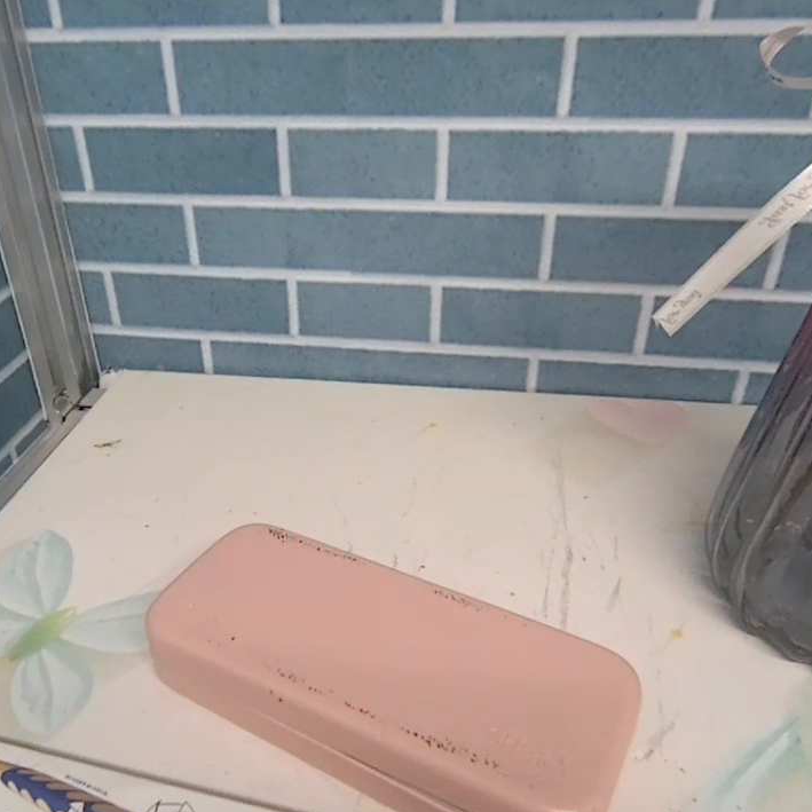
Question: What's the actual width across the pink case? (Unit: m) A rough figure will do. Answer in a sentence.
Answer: It measures about 0.07 metres.

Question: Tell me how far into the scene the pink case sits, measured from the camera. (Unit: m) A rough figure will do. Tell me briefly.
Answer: Depth: 0.23 metres.

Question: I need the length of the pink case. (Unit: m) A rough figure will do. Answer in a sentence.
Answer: It measures roughly 0.16 metres.

